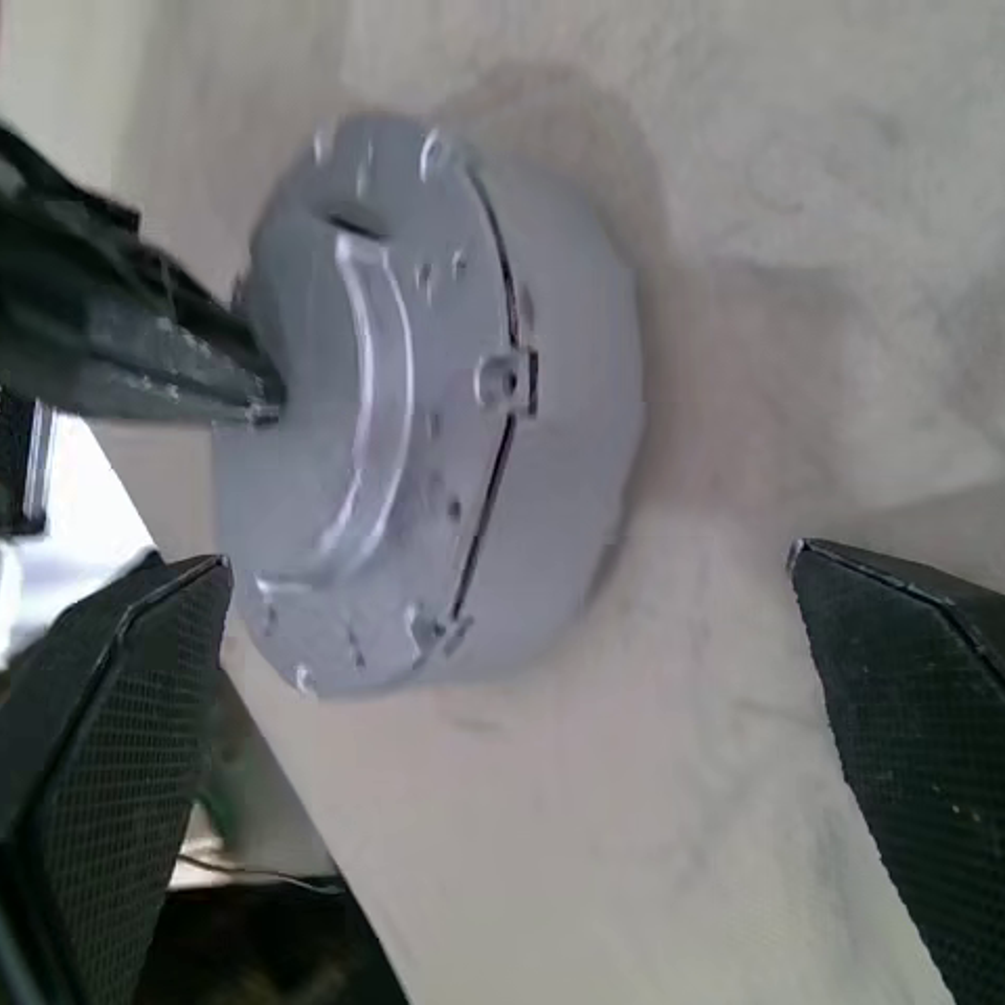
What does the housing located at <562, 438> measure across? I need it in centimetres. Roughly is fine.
5 centimetres.
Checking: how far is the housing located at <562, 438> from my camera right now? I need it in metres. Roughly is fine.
0.11 metres.
